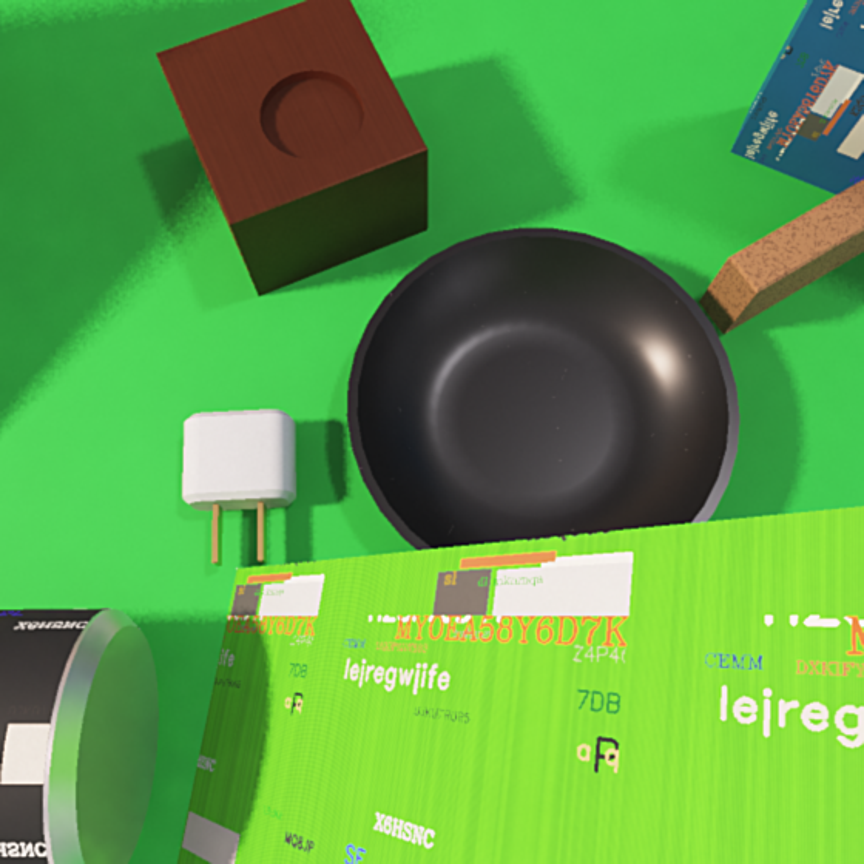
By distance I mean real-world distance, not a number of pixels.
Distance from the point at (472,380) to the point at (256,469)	7.1 centimetres
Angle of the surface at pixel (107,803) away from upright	0 deg
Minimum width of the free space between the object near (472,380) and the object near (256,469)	1.9 centimetres
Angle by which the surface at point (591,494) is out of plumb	88 deg
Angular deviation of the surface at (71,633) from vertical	39 deg
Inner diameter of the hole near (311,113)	3.0 centimetres
